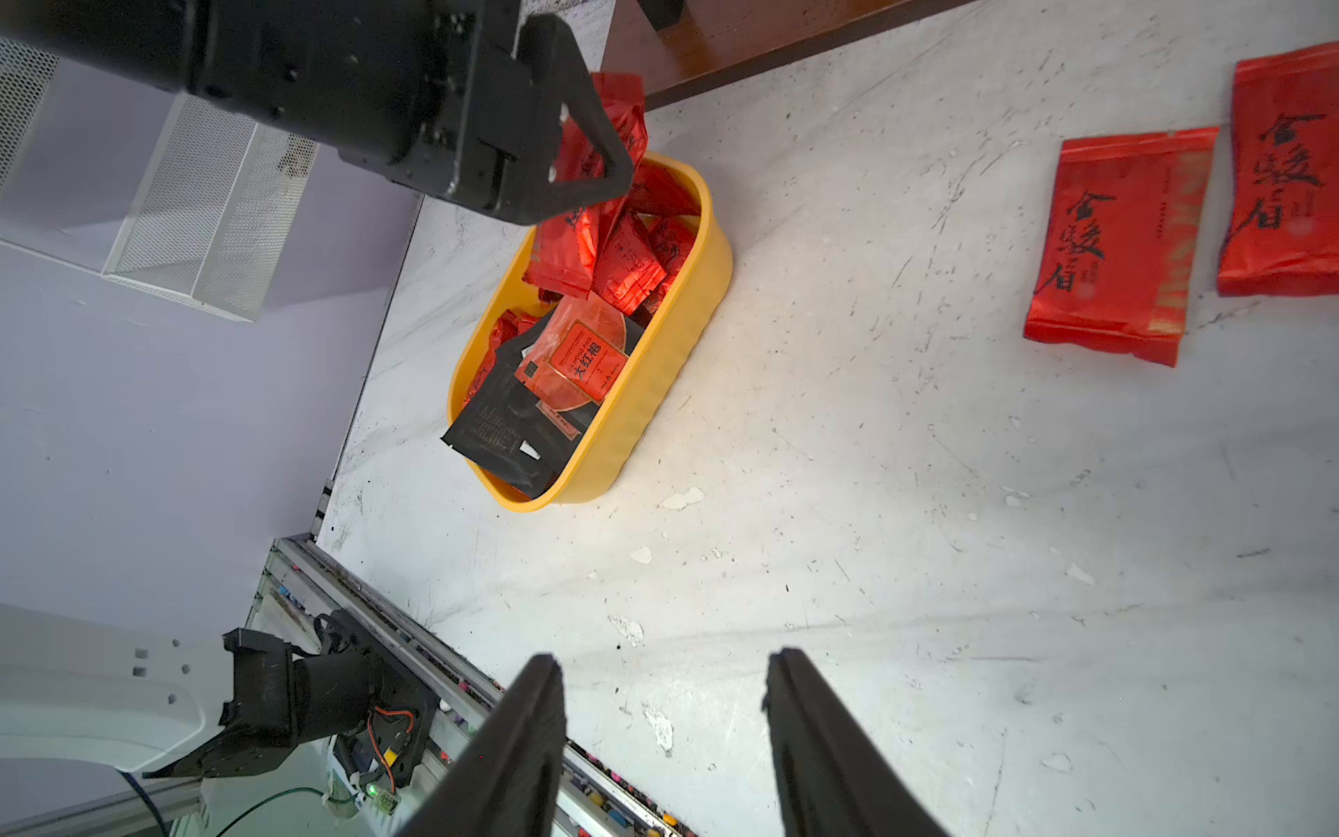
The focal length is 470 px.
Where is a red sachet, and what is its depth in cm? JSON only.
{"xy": [1113, 283], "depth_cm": 21.3}
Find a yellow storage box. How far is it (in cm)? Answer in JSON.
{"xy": [694, 294], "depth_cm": 30.0}
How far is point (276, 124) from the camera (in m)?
0.143
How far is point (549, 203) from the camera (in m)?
0.187
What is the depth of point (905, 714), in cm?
22.8
